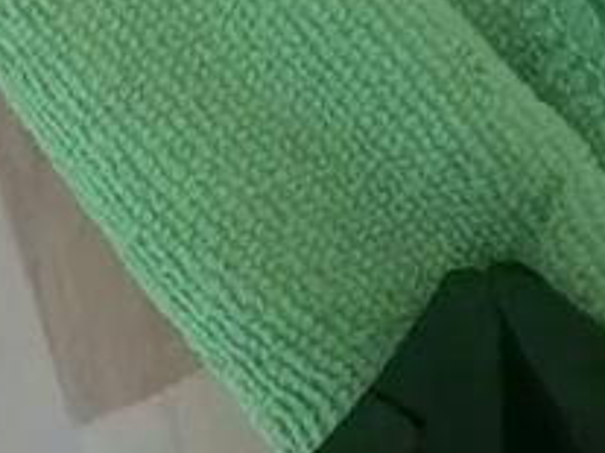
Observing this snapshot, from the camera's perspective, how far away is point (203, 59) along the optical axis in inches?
4.55

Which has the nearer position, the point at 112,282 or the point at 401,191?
the point at 401,191

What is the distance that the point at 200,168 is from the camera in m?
0.116

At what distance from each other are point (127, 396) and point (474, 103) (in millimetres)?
63

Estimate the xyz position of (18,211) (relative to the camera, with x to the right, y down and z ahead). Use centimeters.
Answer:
(-4.1, -0.3, 14.2)

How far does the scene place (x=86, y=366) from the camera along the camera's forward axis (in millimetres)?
136

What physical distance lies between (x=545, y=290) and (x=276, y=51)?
42mm

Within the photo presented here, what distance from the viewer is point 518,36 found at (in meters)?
0.108

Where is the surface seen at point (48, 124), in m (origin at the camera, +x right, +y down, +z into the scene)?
(-0.032, -0.013, 0.122)

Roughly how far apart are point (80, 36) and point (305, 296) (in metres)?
0.043

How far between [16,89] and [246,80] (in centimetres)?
3.1

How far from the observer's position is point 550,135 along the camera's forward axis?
10.3 centimetres

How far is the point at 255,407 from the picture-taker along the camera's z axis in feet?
0.377

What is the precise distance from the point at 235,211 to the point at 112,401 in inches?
1.43

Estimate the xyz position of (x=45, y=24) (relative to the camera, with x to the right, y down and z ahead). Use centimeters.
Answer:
(-3.2, -2.6, 12.1)

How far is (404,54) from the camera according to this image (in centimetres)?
10.7

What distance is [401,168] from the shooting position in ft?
0.352

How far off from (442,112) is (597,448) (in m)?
0.048

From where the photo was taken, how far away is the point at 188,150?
11.6cm
